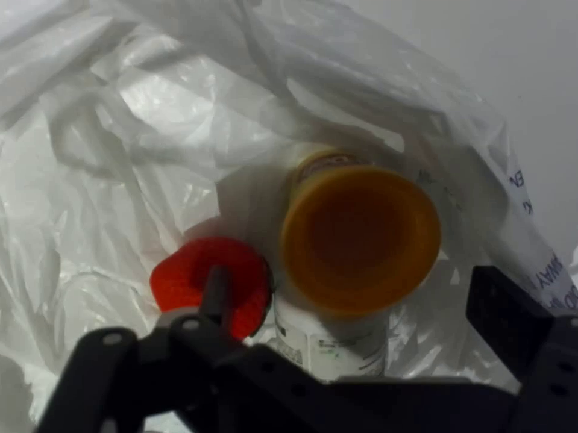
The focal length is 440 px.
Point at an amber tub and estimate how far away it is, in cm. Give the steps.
Position in the image: (360, 241)
Opposite edges: (331, 313), (386, 170)
Apparent span = sqrt((386 - 331)^2 + (313 - 170)^2) = 153 px
Physical span ≈ 4.9 cm
Distance = focal length * physical span / apparent span = 440 * 4.9 / 153 = 14.1 cm
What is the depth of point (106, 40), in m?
0.150
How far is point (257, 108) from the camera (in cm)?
17.2
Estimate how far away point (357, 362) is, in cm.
17.2
